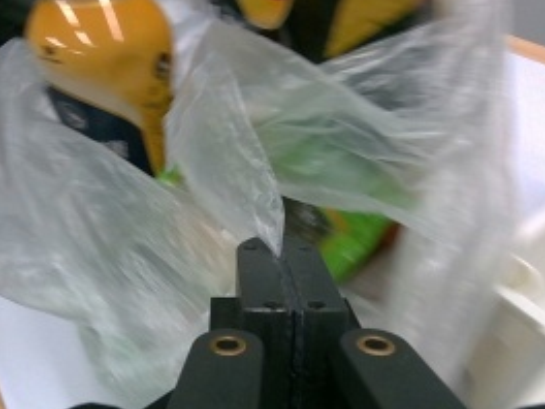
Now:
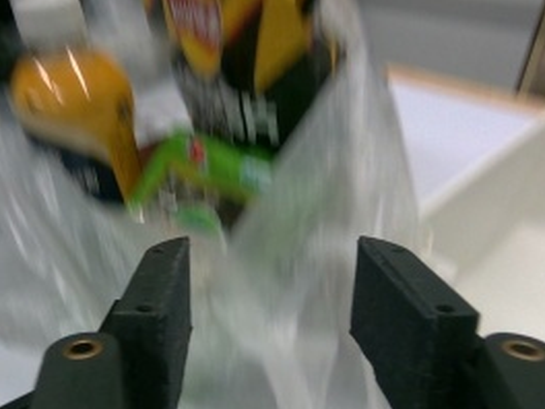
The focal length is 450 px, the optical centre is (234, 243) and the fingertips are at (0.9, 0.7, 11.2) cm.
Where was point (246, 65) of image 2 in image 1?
[318, 33]
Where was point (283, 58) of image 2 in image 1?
[369, 30]
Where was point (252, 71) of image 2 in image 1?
[324, 41]
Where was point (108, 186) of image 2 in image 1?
[136, 150]
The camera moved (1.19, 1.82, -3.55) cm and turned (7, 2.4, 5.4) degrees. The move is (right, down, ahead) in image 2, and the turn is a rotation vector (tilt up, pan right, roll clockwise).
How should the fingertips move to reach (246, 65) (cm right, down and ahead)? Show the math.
Match in image 1: (318, 33)
Lens distortion: small
Corrected for the turn = (318, 33) rotated by (-7, -2.4, -5.4) degrees = (279, 92)
Shift in x = 279 - 246 = 33 px
Pixels from centre = 279 - 234 = 45 px
Depth = (focal length * move right - pixels from centre * move ahead) / shift = (450 * 1.19 - 45 * (-3.55)) / 33 = (535.5 - (-159.75)) / 33 = 695.25 / 33 = 21.1 cm
Right of the camera = (x - centre x) * depth / focal length = (246 - 234) * 21.1 / 450 = 0.6 cm
Down from the camera = (y - centre y) * depth / focal length = (65 - 243) * 21.1 / 450 = -8.3 cm
Offset = (right, down, depth) - fingertips = (0.6, -8.3, 21.1) - (0.9, 0.7, 11.2) = (-0.3, -9.0, 9.9) cm
Between the fingers? no
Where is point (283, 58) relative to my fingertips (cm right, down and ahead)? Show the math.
Match in image 1: (369, 30)
Lens distortion: small
Corrected for the turn = (369, 30) rotated by (-7, -2.4, -5.4) degrees = (326, 86)
Shift in x = 326 - 283 = 43 px
Pixels from centre = 326 - 234 = 92 px
Depth = (focal length * move right - pixels from centre * move ahead) / shift = (450 * 1.19 - 92 * (-3.55)) / 43 = (535.5 - (-326.6)) / 43 = 862.1 / 43 = 20.0 cm
Right of the camera = (x - centre x) * depth / focal length = (283 - 234) * 20.0 / 450 = 2.2 cm
Down from the camera = (y - centre y) * depth / focal length = (58 - 243) * 20.0 / 450 = -8.2 cm
Offset = (right, down, depth) - fingertips = (2.2, -8.2, 20.0) - (0.9, 0.7, 11.2) = (1.3, -8.9, 8.8) cm
Between the fingers? no
